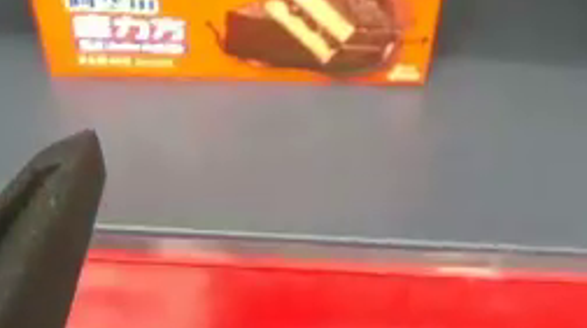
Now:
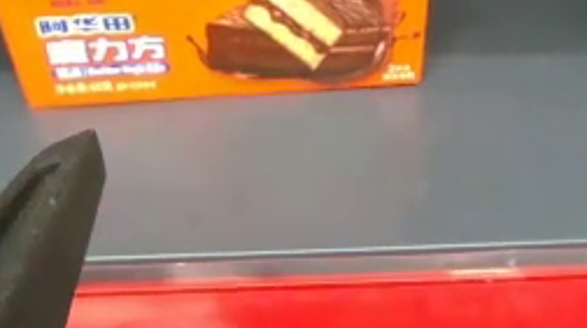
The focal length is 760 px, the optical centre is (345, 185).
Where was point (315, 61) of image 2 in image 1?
[326, 56]
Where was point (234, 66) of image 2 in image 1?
[249, 53]
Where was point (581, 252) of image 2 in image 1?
[558, 260]
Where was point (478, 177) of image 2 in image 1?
[470, 181]
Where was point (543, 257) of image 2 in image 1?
[523, 261]
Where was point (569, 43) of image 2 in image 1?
[568, 57]
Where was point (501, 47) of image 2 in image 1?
[503, 56]
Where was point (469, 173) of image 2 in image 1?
[462, 176]
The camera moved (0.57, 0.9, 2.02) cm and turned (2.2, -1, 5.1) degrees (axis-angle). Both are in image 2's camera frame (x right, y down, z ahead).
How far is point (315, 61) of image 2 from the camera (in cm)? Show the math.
In image 1: (326, 56)
Lens distortion: small
With the camera's turn undone = (326, 56) rotated by (-2.2, 1, -5.1) degrees = (329, 87)
Parallax in y = 87 − 61 = 26 px
Pixels from centre = 87 − 185 = -98 px
Depth = (focal length × move down − pixels from centre × move ahead) ÷ parallax = (760 × 0.9 − (-98) × 2.02) ÷ 26 = (684 − (-197.96)) ÷ 26 = 881.96 ÷ 26 = 33.9 cm
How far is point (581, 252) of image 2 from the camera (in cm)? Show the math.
In image 1: (558, 260)
Lens distortion: small
With the camera's turn undone = (558, 260) rotated by (-2.2, 1, -5.1) degrees = (580, 270)
Parallax in y = 270 − 252 = 18 px
Pixels from centre = 270 − 185 = 85 px
Depth = (focal length × move down − pixels from centre × move ahead) ÷ parallax = (760 × 0.9 − 85 × 2.02) ÷ 18 = (684 − 171.7) ÷ 18 = 512.3 ÷ 18 = 28.5 cm
